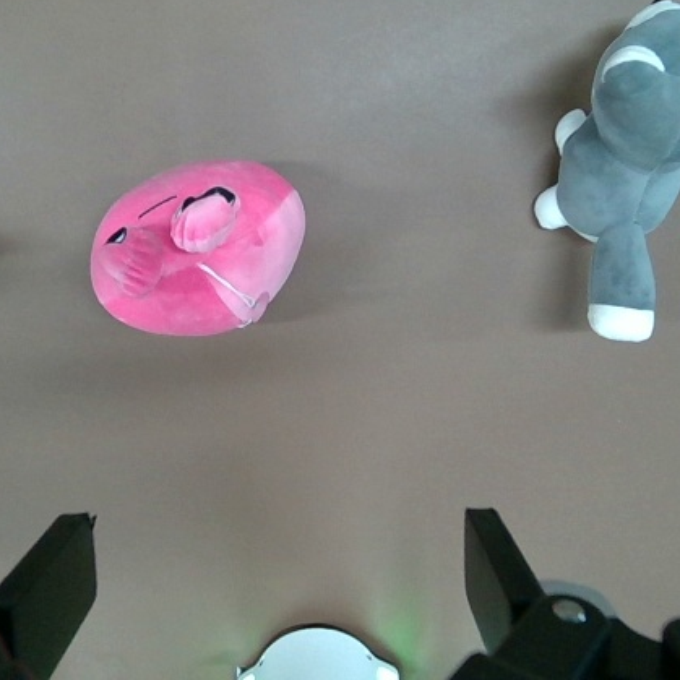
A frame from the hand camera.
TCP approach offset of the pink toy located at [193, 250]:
28.4 cm
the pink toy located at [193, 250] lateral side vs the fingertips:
left
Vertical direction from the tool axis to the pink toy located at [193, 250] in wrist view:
up
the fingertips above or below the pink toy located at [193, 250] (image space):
below
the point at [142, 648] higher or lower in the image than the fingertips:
lower
